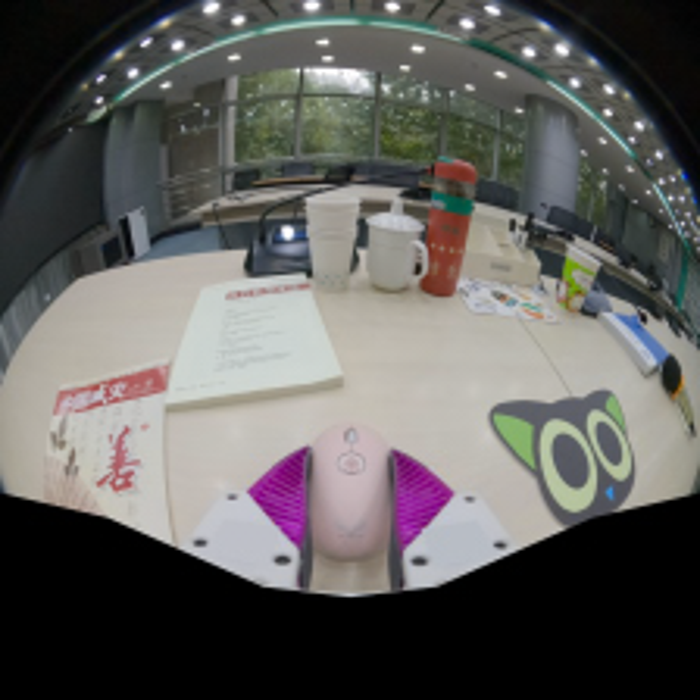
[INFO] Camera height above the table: 8 inches
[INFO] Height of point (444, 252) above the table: 3 inches
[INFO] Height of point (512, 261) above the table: 2 inches
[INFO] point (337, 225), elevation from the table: 4 inches
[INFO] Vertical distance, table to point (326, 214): 5 inches
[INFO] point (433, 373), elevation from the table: 0 inches
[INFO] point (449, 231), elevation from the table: 4 inches
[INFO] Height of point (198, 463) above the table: 0 inches
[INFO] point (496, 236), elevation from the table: 3 inches
